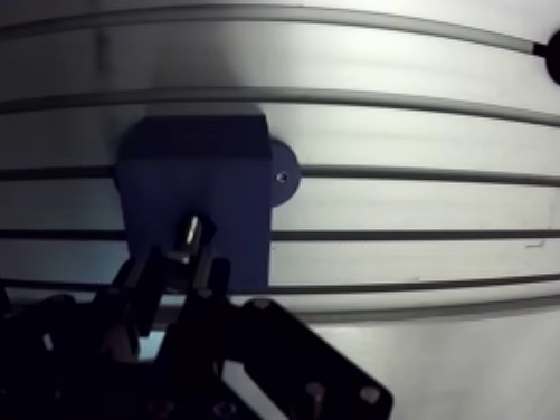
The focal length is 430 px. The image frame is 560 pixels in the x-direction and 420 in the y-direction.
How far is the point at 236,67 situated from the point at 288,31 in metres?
0.037

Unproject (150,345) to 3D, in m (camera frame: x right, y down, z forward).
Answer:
(-0.104, 0.110, 0.324)

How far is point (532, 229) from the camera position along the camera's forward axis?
0.321 metres

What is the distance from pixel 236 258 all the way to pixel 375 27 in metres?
0.158

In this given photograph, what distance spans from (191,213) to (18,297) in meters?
0.225

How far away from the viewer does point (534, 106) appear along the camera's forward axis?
0.264 meters

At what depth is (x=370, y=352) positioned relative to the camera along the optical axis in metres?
0.359

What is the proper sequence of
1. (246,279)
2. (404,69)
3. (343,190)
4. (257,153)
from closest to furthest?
(257,153)
(246,279)
(404,69)
(343,190)

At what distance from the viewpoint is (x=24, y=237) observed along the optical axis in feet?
0.945

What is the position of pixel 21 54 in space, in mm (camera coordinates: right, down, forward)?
(-161, -100, 221)

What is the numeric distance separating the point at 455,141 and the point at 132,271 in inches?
8.95

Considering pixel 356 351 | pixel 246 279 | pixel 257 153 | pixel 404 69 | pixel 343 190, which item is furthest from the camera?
pixel 356 351

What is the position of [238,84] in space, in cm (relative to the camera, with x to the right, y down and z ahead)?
(-2.4, -7.5, 24.7)

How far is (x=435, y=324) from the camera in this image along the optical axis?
34.8cm

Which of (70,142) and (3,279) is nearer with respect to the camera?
(70,142)

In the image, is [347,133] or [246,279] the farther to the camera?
[347,133]

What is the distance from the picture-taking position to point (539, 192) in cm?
30.1

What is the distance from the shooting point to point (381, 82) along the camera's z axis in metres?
0.252

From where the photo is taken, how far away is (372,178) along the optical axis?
0.939ft

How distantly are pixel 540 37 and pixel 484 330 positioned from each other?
260 millimetres

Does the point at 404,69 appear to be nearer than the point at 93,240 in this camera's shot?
Yes

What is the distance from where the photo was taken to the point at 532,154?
283 millimetres

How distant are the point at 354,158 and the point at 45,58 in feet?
0.686
